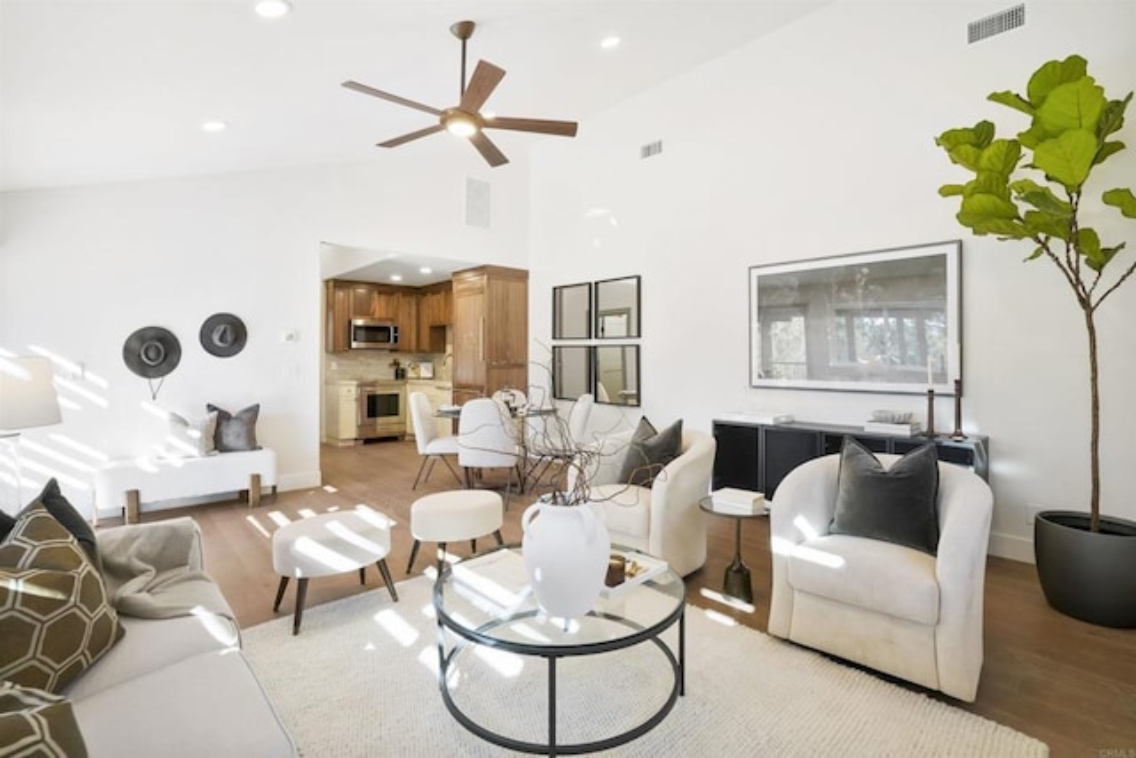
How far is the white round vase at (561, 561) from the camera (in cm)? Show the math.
Opposite edges: (565, 505), (565, 620)
Physical size ≈ 36.6 cm
Apparent size = 620 - 505 = 115 px
Focal length ≈ 540 px
Distance = focal length · physical size / apparent size = 540 · 36.6 / 115 = 171.9 cm
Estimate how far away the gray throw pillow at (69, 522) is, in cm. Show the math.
Opposite edges: (33, 500), (101, 568)
Physical size ≈ 31.4 cm
Apparent size = √((101 - 33)² + (568 - 500)²) = 96 px
Distance = focal length · physical size / apparent size = 540 · 31.4 / 96 = 176.6 cm
